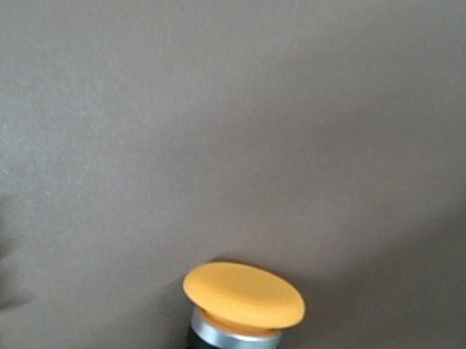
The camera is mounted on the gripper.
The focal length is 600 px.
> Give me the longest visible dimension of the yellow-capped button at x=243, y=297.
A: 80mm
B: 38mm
B
